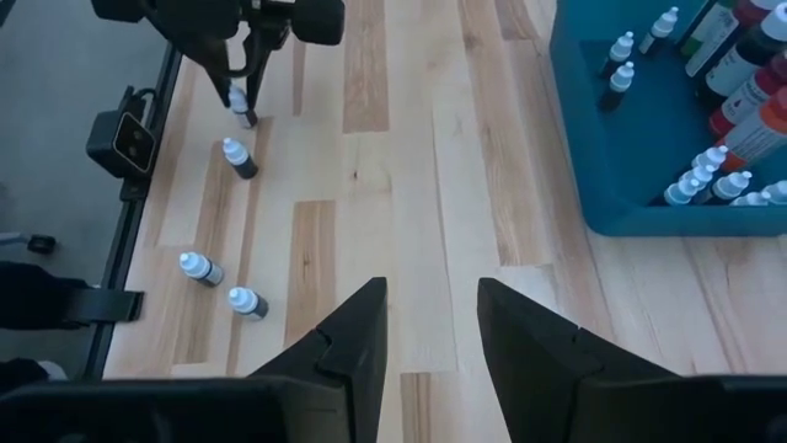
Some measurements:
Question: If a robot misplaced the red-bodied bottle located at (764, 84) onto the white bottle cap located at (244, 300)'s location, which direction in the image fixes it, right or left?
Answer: right

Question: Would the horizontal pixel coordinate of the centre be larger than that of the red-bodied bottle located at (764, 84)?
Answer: no

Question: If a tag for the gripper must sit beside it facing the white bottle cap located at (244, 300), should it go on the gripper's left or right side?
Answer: left

